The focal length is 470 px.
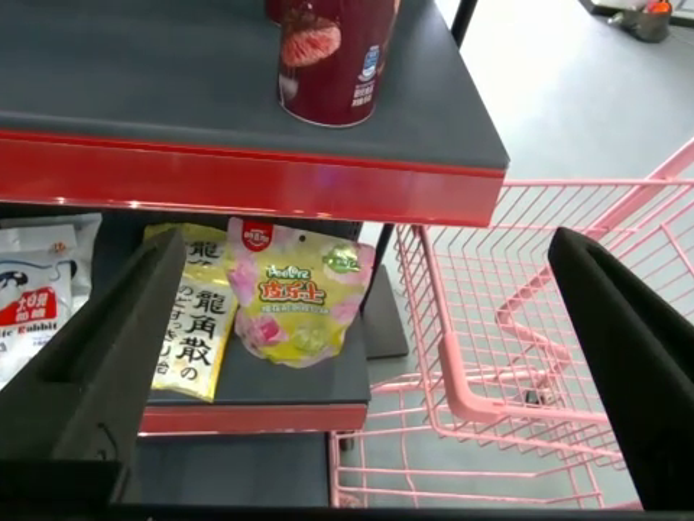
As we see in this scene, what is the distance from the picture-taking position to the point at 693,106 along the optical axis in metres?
2.860

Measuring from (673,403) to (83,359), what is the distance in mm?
103

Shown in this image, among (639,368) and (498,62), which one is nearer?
(639,368)

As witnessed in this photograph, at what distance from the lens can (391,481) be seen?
3.480 ft

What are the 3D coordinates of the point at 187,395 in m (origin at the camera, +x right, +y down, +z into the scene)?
(-0.205, 0.173, 0.590)

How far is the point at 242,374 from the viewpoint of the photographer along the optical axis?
2.047 ft

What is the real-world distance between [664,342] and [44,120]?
0.953ft

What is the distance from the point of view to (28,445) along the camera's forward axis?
0.210 feet

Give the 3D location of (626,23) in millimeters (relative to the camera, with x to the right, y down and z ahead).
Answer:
(1925, -1635, 3330)

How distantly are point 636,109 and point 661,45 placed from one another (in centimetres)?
92.4

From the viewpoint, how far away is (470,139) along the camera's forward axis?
1.036 ft

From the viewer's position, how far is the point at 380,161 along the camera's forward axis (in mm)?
292

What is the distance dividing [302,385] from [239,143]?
43.4cm

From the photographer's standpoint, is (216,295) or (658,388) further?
(216,295)

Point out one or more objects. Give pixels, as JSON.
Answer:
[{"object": "pink wire cart", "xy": [502, 303]}]

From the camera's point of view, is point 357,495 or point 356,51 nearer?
point 356,51

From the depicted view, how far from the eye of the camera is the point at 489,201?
12.65 inches

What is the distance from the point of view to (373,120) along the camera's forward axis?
0.307 m
